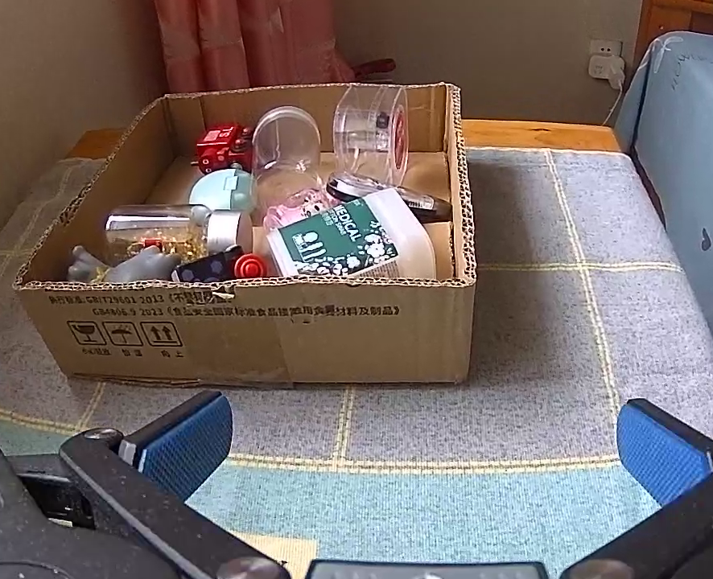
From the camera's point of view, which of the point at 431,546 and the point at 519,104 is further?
the point at 519,104

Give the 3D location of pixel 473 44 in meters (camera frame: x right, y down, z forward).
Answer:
(0.274, -0.591, 1.345)

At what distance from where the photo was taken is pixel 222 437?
0.128m

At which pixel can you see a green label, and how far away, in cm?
[359, 240], 33.1 cm

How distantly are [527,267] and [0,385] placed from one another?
360mm

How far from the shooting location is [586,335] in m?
0.343

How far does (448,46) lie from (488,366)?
1209 mm

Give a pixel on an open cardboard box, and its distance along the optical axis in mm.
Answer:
(254, 333), 300 mm

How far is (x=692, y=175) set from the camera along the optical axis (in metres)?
0.930

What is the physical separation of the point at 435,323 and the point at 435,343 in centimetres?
1.4

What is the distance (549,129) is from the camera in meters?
0.532

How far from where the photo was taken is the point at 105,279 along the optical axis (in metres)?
0.331

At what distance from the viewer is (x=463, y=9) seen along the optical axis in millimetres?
1289

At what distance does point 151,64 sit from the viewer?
78.5cm

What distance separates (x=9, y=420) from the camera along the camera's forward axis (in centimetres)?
32.0

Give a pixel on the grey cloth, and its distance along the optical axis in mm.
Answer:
[568,273], 385 mm

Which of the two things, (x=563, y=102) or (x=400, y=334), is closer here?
(x=400, y=334)

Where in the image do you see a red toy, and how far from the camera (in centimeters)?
(222,144), 45.8 centimeters

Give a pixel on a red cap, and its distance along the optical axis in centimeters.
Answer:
(250,264), 32.6 centimeters

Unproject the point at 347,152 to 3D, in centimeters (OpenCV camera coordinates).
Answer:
(-0.8, -10.4, 44.9)

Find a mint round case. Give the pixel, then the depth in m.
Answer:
[222,190], 0.417 m

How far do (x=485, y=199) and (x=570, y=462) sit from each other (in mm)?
234

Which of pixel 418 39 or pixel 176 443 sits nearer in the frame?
pixel 176 443
